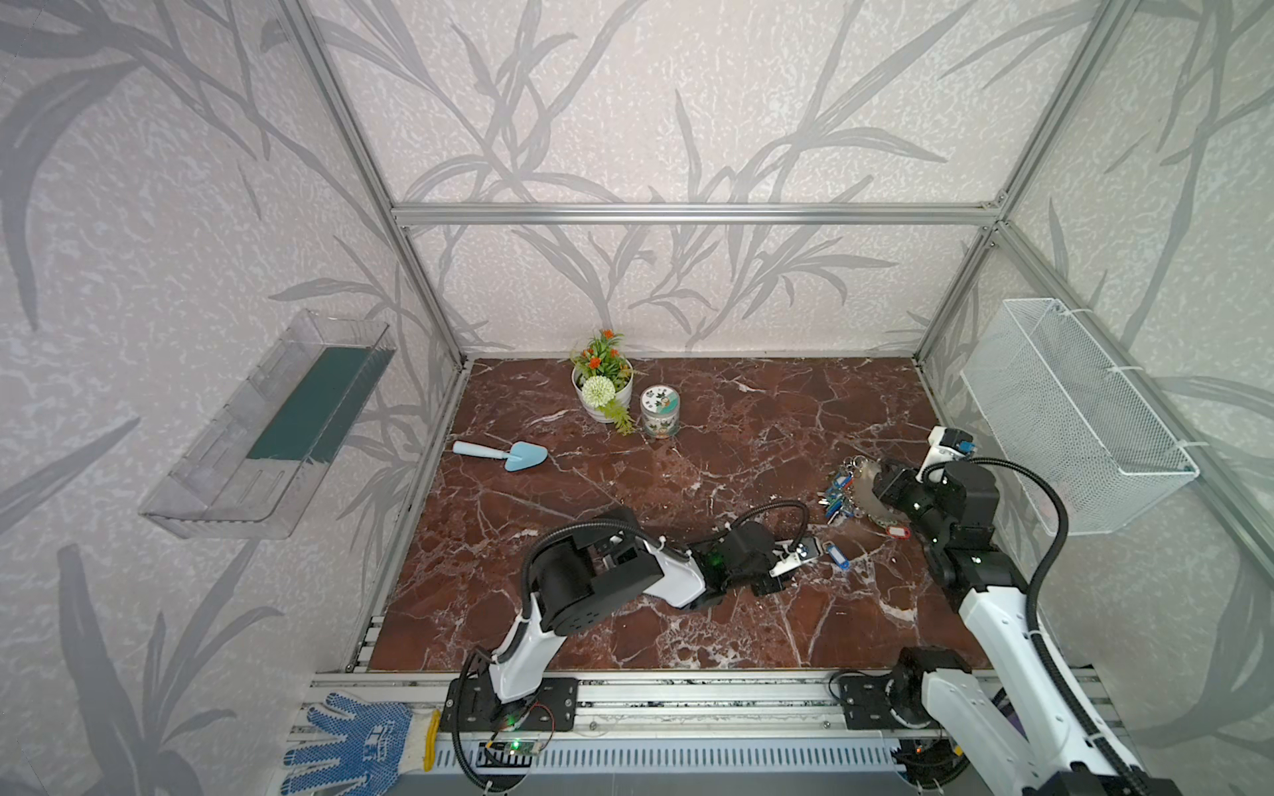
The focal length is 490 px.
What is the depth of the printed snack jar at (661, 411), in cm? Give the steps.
Edges: (661, 385), (661, 437)
Real span: about 11.4 cm
Span in pixels = 437 - 385 = 52 px
Depth = focal length * real span / span in pixels = 490 * 11.4 / 52 = 107.4 cm
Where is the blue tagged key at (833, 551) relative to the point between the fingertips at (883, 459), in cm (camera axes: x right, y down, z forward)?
-5.5, 18.3, 8.9
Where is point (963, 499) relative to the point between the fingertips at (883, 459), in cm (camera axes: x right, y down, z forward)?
0.0, 2.2, -22.3
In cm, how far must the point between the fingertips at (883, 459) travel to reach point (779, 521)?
24.0
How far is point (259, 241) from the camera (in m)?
0.69
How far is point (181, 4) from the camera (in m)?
0.58
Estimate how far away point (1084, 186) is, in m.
0.81
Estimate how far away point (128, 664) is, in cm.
51.7
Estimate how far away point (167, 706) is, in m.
0.56
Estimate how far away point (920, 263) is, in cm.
109.3
